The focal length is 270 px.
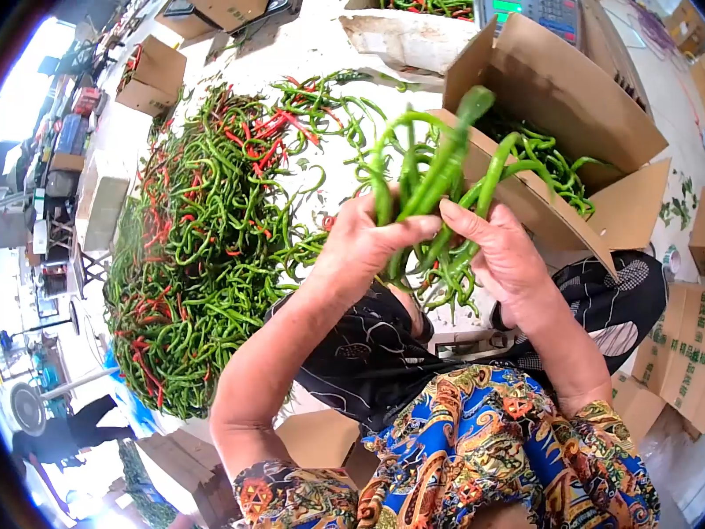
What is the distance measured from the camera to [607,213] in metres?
0.325

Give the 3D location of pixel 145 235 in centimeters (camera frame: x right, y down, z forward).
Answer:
(-71.7, -9.9, 72.5)

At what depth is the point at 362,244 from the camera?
226mm

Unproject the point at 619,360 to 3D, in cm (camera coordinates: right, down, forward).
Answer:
(40.0, 14.8, 23.7)

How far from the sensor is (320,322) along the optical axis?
0.813 feet

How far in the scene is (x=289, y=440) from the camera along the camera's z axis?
24.19 inches

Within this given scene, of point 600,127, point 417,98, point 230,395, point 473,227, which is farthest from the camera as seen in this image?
point 417,98

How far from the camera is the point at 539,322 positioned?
21.8cm

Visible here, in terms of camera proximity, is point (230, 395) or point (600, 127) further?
point (600, 127)

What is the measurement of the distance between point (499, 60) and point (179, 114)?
4.116 ft

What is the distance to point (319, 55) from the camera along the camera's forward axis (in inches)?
27.89

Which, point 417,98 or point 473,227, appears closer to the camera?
point 473,227

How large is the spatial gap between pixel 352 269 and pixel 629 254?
417 mm

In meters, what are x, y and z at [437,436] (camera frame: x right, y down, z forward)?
(0.087, 0.185, 0.237)

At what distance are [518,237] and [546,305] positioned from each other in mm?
76

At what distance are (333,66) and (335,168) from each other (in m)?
0.369

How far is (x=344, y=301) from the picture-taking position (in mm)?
243

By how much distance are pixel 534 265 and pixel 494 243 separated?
0.143ft

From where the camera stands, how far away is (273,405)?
25.7 cm

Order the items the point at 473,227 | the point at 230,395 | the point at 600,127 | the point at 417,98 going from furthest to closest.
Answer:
1. the point at 417,98
2. the point at 600,127
3. the point at 230,395
4. the point at 473,227

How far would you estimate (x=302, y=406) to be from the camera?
2.731 ft

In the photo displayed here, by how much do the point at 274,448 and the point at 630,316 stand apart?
47.4cm
